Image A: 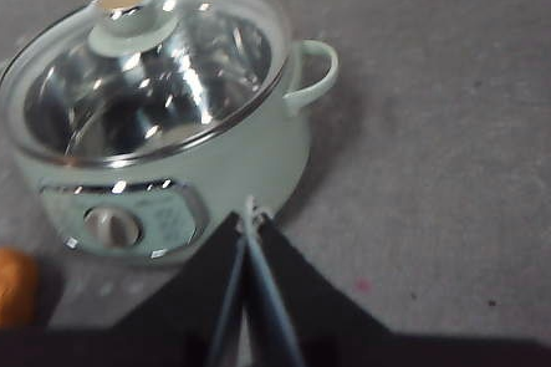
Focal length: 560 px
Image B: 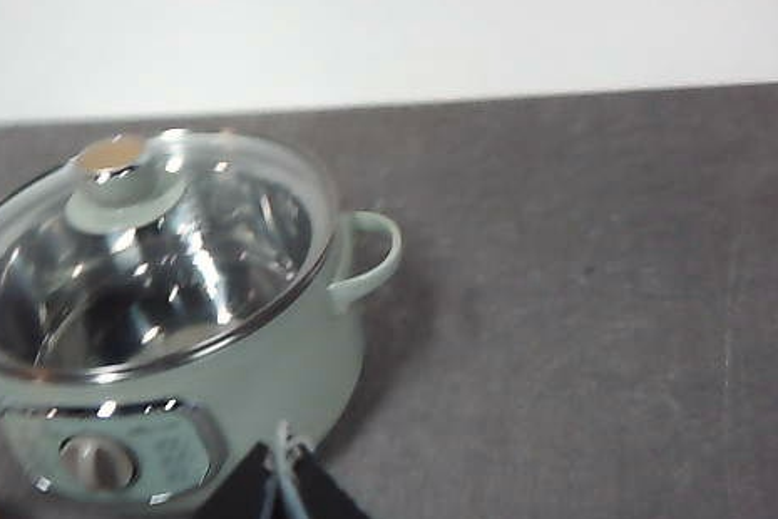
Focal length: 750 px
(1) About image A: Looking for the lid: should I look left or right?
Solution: left
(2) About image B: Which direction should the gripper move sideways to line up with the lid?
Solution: left
